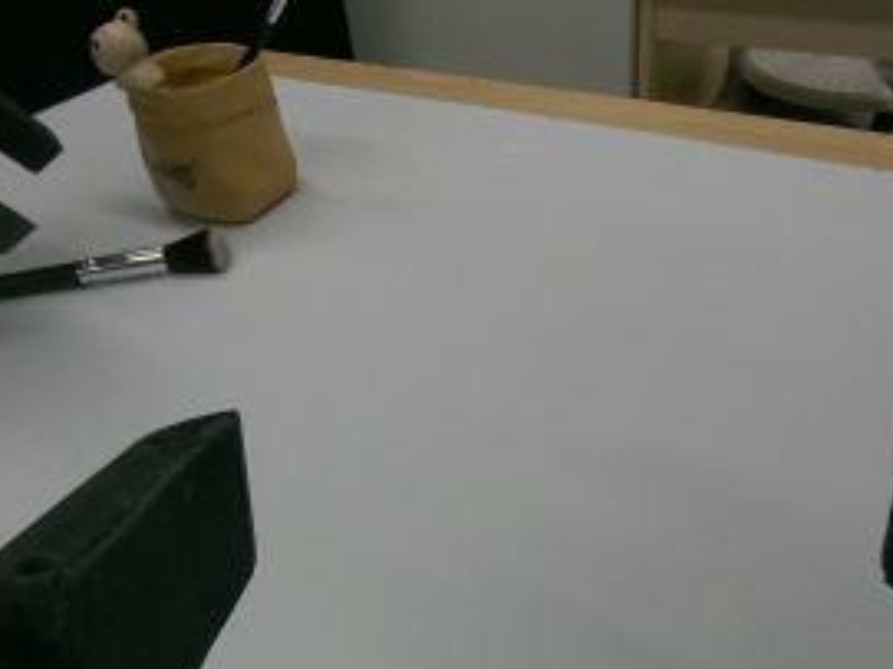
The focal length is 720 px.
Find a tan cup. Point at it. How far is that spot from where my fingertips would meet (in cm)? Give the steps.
Where the fingertips would meet: pixel (559, 436), depth ≈ 11.2 cm
Tan cup: pixel (215, 146), depth ≈ 37.4 cm
Ahead = object depth − fingertip depth = 37.4 − 11.2 = 26.2 cm
Right of the fingertips ≈ -16.0 cm
Down from the fingertips ≈ -13.7 cm
Distance = √(ahead² + right² + down²) = √(26.2² + (-16.0)² + (-13.7)²) = 33.6 cm
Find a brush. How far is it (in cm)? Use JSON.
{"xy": [196, 255], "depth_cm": 36.2}
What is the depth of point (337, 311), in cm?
33.6
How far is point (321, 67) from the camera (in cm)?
64.8
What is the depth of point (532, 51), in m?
1.566
